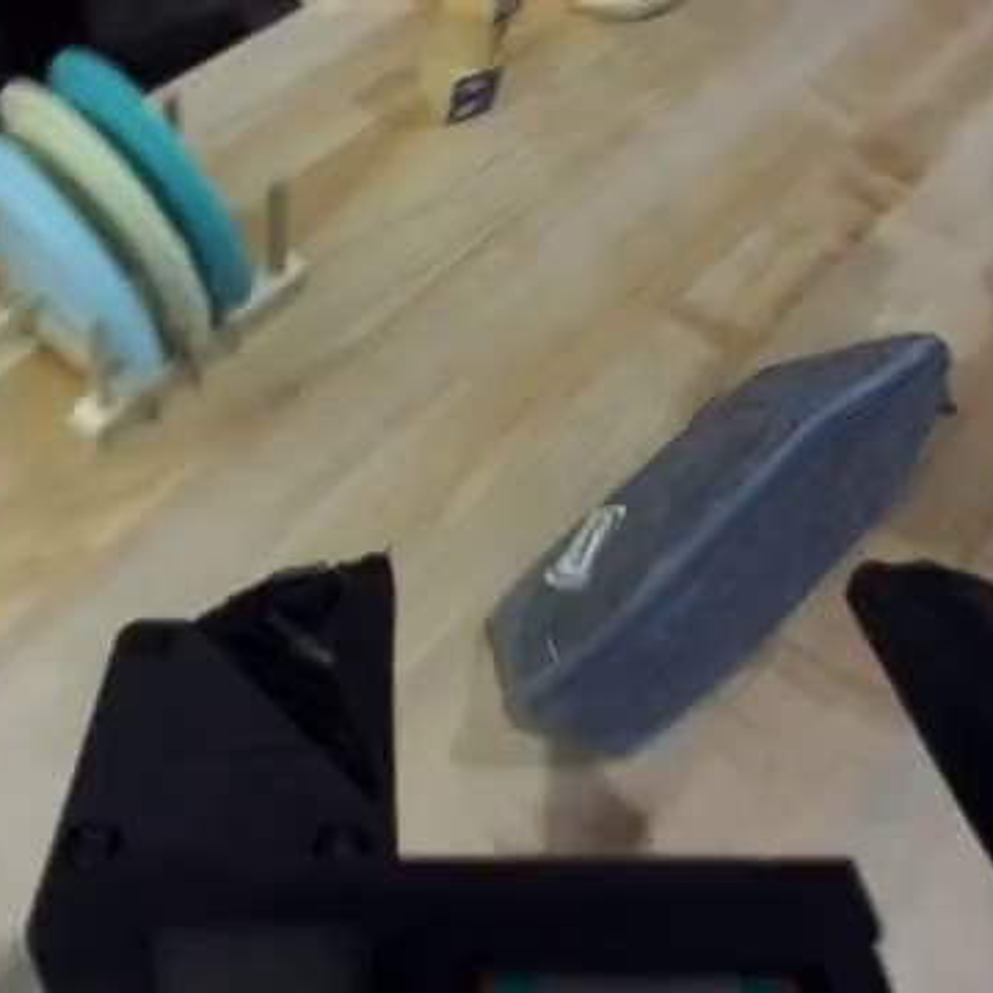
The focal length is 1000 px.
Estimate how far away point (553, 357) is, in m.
0.48
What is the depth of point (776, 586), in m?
0.38
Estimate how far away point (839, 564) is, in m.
0.45
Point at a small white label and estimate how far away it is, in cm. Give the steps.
Location: (566, 577)
Edges: (557, 588), (619, 506)
Size in the image = √((619 - 557)² + (588 - 506)²) = 103 px
Real size ≈ 3.7 cm
Distance = focal length · real size / size in the image = 1000 · 3.7 / 103 = 35.9 cm
